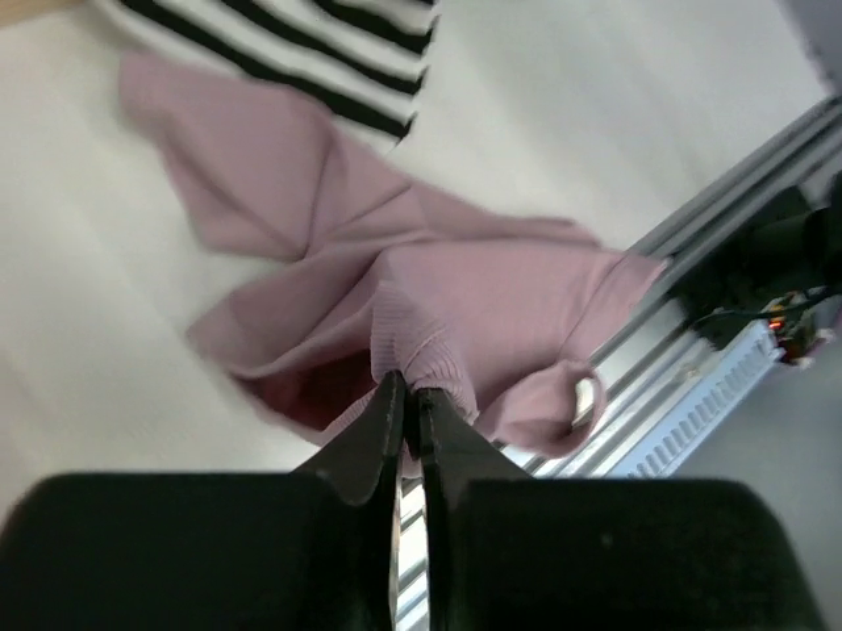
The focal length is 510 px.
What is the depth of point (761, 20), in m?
0.526
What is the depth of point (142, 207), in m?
0.307
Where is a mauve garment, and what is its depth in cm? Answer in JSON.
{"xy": [490, 308], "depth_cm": 33.7}
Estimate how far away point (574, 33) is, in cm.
43.7
